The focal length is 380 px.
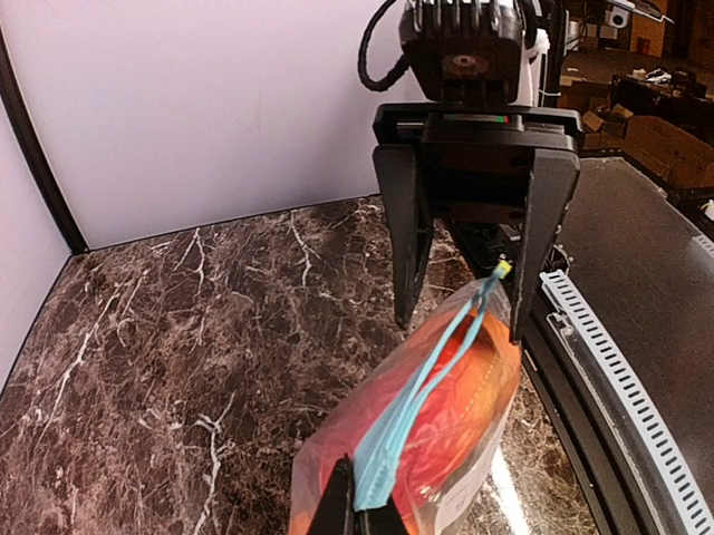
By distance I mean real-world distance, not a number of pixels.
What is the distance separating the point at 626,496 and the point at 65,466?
0.585 m

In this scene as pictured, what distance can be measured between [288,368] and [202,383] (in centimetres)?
10.1

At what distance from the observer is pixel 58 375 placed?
413mm

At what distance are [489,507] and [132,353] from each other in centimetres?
44.6

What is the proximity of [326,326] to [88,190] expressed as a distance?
58.9 centimetres

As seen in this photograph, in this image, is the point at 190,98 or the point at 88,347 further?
the point at 190,98

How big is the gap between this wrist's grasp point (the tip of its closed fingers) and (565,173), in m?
0.137

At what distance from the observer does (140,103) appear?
56.5 cm

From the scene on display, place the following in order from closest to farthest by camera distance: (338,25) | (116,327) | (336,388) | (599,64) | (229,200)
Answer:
(336,388), (116,327), (338,25), (229,200), (599,64)

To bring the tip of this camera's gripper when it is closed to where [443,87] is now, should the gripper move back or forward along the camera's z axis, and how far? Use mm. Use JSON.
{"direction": "forward", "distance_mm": 69}

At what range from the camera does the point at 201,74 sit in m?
0.556

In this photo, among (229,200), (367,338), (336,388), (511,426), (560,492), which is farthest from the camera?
(229,200)

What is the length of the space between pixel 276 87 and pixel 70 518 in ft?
2.214

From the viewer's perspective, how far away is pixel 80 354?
1.442ft

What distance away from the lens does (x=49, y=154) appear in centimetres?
58.2

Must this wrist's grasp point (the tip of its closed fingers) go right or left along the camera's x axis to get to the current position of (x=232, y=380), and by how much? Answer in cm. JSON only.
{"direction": "left", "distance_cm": 13.0}

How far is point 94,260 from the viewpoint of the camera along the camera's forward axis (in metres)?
0.617

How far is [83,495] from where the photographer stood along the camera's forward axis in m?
0.287

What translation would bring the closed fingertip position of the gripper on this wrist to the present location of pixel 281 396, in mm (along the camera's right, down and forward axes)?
(-71, 78, 289)

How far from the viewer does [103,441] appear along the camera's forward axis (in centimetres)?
33.9

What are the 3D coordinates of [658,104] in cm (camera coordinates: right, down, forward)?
(256.1, -135.9, 221.6)

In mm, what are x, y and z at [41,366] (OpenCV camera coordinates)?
(-450, 143, 426)

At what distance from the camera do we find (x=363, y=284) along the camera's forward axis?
0.498 m

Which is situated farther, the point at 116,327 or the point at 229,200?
the point at 229,200

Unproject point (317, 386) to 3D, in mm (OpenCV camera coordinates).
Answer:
(-32, 122, 387)

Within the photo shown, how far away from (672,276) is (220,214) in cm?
81.0

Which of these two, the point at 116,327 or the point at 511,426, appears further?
the point at 116,327
